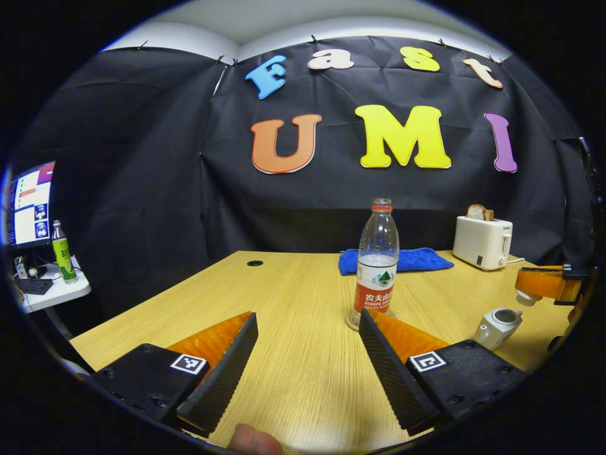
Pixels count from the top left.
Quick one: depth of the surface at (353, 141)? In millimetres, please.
616 mm

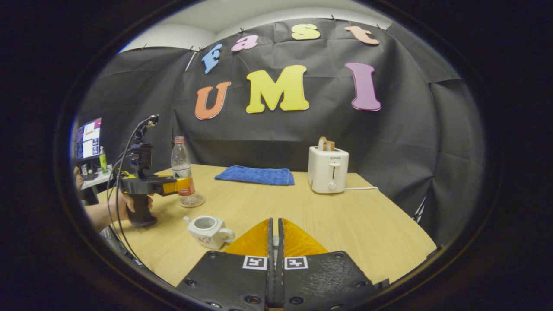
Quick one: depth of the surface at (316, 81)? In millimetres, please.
559 mm

